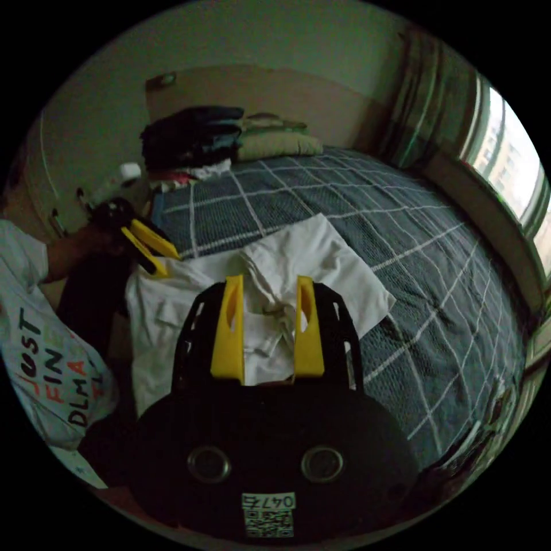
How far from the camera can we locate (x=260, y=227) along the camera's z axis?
0.479 m

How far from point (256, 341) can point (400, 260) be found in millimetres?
540

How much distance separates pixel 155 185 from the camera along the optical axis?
1.881 feet

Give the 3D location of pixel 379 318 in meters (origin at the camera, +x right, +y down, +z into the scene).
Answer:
(0.256, 0.095, 0.346)

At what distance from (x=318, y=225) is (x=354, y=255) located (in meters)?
0.147

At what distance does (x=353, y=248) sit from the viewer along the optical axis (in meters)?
0.468

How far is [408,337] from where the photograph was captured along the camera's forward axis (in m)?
0.325

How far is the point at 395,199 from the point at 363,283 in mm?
779

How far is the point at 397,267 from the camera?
44.7cm

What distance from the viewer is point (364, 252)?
46.5cm

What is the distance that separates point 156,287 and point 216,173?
0.635m

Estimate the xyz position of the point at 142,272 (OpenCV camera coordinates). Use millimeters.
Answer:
(-348, -19, 333)

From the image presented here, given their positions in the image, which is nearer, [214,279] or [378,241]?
[214,279]

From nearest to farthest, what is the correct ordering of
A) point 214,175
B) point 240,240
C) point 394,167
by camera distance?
point 240,240 → point 214,175 → point 394,167

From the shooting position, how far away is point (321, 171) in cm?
79.5

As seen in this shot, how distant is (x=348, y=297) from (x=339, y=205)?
419 millimetres

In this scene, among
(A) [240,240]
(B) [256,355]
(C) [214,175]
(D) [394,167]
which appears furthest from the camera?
(D) [394,167]

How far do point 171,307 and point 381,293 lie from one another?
0.505 metres

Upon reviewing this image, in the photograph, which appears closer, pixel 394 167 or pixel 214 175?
pixel 214 175

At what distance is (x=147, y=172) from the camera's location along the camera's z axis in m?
0.573

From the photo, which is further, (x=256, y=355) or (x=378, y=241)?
(x=378, y=241)

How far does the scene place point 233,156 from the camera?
72.0 centimetres

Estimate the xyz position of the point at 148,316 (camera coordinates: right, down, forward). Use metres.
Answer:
(-0.288, 0.082, 0.291)
